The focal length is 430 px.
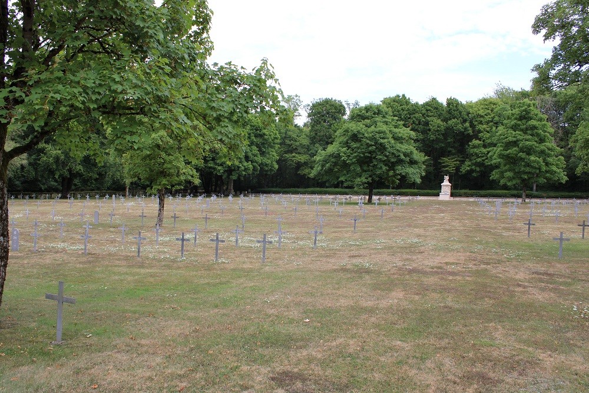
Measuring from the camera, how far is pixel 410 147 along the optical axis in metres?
47.0

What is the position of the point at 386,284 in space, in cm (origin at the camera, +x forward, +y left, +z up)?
(1092, -234, -223)

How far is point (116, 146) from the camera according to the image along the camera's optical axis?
6715 millimetres

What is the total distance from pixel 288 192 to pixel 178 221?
47773 mm

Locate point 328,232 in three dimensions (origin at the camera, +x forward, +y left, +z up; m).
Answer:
(22.48, -1.77, -1.88)

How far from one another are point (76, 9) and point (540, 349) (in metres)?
8.88

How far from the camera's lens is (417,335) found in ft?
23.8

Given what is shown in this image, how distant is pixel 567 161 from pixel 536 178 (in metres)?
21.0

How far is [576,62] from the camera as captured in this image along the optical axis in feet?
42.9

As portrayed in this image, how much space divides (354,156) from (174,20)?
38466 mm

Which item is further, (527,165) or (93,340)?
(527,165)

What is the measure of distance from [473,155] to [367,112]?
92.0 feet

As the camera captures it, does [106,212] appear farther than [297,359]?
Yes

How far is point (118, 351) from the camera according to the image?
6.39 meters

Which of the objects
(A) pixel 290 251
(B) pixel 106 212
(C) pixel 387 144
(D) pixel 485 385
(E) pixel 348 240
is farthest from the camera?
(C) pixel 387 144

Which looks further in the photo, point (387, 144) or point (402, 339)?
point (387, 144)

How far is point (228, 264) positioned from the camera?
13.8 meters

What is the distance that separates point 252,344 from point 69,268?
28.1 ft

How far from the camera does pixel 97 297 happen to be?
9508 millimetres

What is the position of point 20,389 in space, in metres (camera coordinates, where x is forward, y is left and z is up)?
(5.14, 3.28, -2.30)

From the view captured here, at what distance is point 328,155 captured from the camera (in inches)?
1866

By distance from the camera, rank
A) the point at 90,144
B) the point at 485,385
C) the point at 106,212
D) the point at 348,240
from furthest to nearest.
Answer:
the point at 106,212 > the point at 348,240 > the point at 90,144 > the point at 485,385

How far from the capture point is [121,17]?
6648 mm
